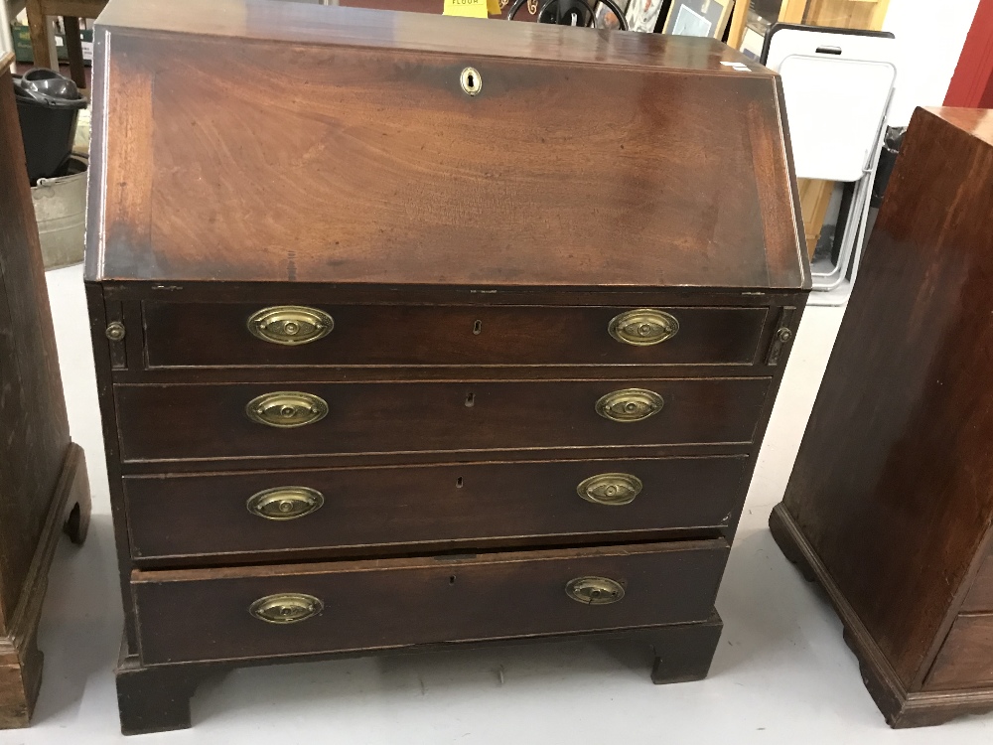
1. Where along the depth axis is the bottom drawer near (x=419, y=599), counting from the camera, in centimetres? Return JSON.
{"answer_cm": 195.0}
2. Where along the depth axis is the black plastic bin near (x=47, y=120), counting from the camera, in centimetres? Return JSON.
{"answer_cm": 304.7}
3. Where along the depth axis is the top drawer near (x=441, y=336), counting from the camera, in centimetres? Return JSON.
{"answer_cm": 172.9}
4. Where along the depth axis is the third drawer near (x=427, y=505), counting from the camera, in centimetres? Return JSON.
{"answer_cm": 187.5}
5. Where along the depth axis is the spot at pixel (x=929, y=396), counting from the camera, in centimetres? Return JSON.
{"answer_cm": 202.9}
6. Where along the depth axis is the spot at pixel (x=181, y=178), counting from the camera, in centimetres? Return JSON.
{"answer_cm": 165.0}
